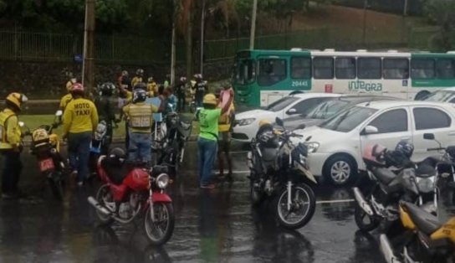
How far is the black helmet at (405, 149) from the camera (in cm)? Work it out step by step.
Endpoints: (397, 143), (413, 152)
Real span ≈ 23.9 cm
Span in pixels = sqrt((413 - 397)^2 + (152 - 143)^2) = 18 px
Focal length ≈ 750 px
Distance = focal length * real span / span in pixels = 750 * 23.9 / 18 = 995.8 cm
